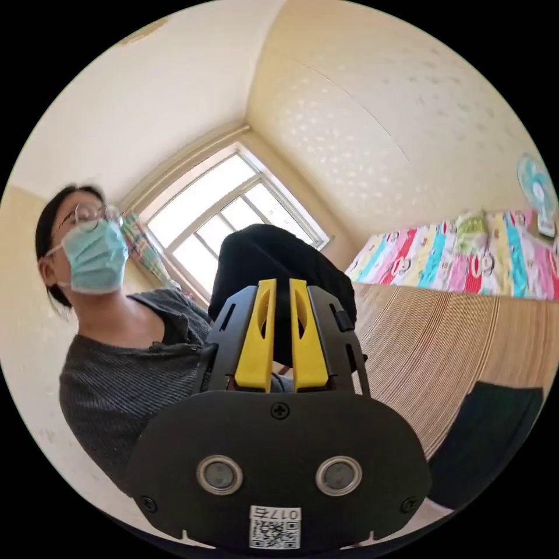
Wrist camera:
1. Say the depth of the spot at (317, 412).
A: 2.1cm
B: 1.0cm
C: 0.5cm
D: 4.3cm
D: 4.3cm
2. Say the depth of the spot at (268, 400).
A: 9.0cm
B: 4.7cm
B: 4.7cm
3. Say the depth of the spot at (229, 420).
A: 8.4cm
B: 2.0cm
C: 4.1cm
C: 4.1cm
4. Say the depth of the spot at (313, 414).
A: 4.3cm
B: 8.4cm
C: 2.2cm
A: 4.3cm
